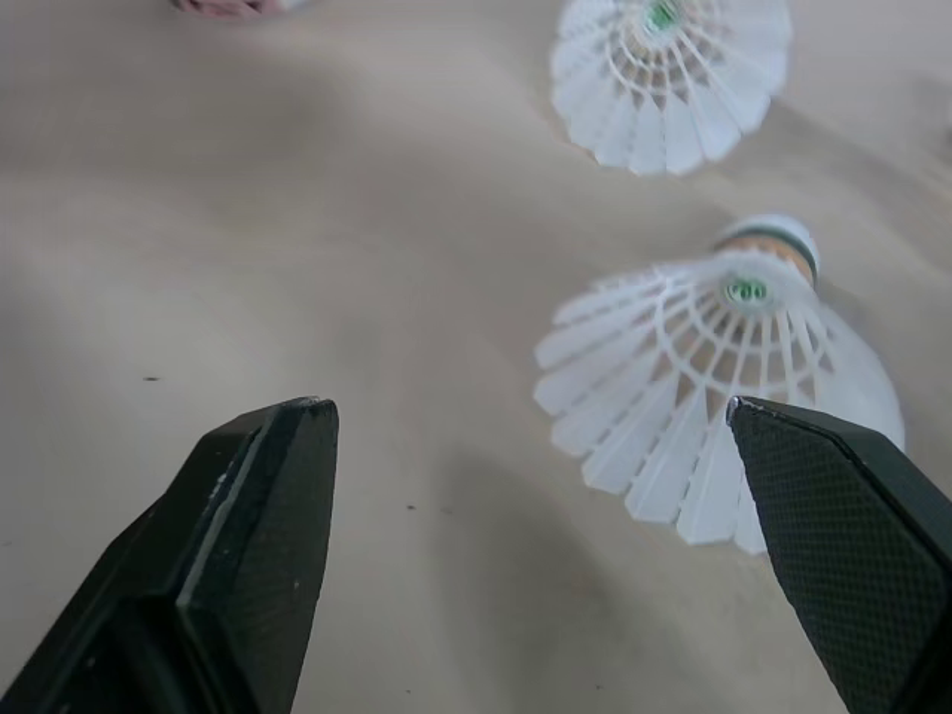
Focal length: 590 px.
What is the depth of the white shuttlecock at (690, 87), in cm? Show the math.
Actual size ≈ 7.1 cm
Endpoints: (554, 87), (781, 87)
Apparent size = 781 − 554 = 227 px
Depth = focal length × actual size ÷ apparent size = 590 × 7.1 ÷ 227 = 18.5 cm
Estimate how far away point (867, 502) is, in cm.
6.6
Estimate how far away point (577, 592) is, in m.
0.11
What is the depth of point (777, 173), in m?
0.18
